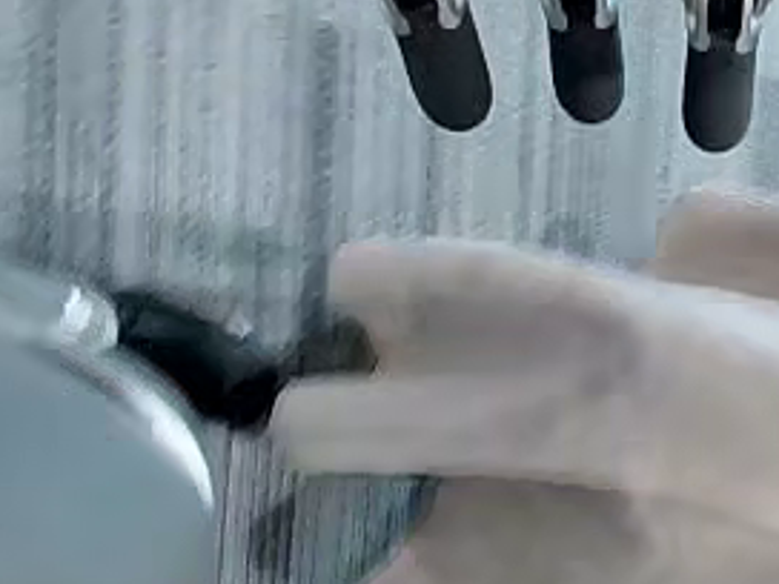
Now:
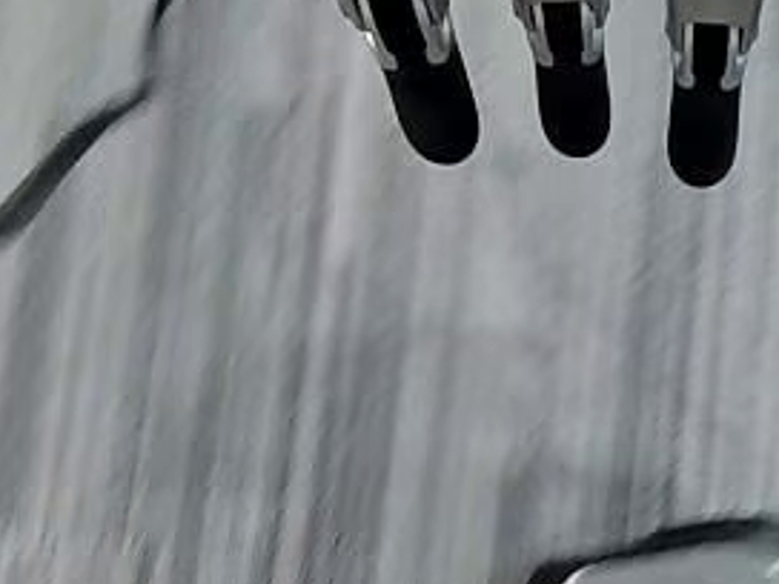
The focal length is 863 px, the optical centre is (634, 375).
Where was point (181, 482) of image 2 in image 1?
out of view
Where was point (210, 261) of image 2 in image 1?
out of view
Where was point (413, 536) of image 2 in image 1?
out of view
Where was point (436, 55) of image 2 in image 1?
on the gripper
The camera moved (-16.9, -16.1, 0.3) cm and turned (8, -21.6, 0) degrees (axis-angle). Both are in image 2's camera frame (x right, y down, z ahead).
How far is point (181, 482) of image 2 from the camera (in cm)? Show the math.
Match in image 1: out of view, so can't triangulate
Estimated depth ≈ 57.3 cm
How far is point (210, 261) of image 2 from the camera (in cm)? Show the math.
Match in image 1: out of view, so can't triangulate
Estimated depth ≈ 58.0 cm
